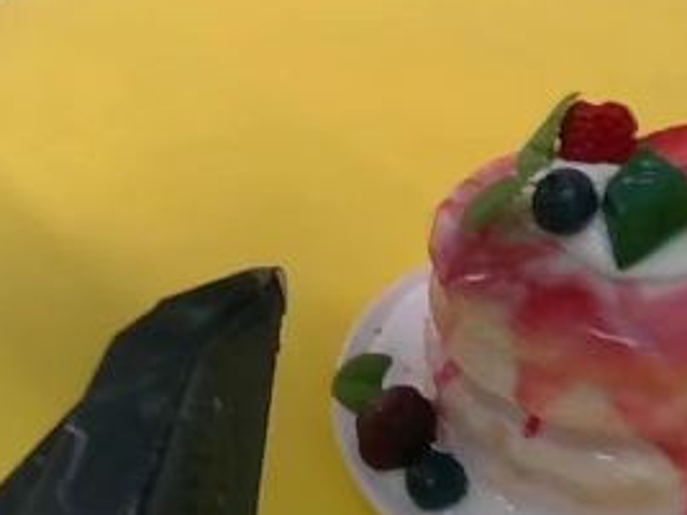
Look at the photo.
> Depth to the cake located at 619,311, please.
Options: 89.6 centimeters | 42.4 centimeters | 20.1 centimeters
20.1 centimeters
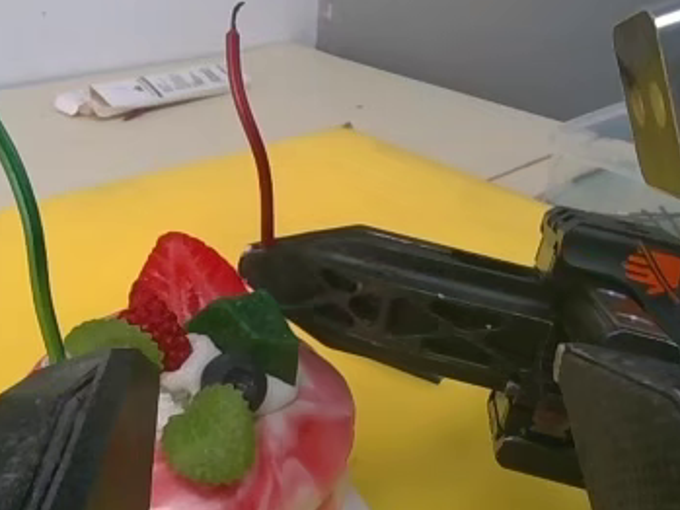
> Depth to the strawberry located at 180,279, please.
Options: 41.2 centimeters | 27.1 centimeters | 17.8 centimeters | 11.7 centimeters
17.8 centimeters
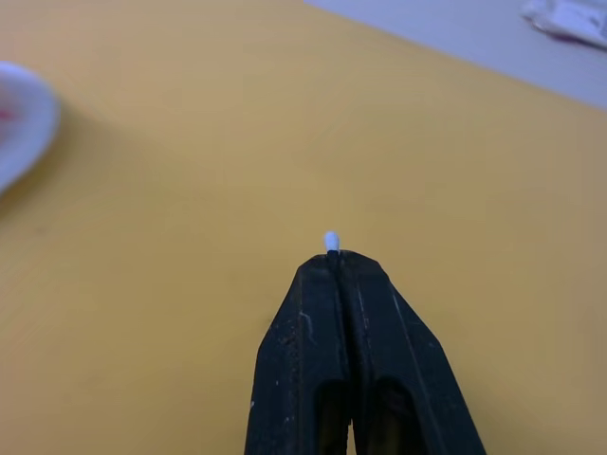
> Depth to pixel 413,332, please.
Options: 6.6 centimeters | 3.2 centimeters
6.6 centimeters
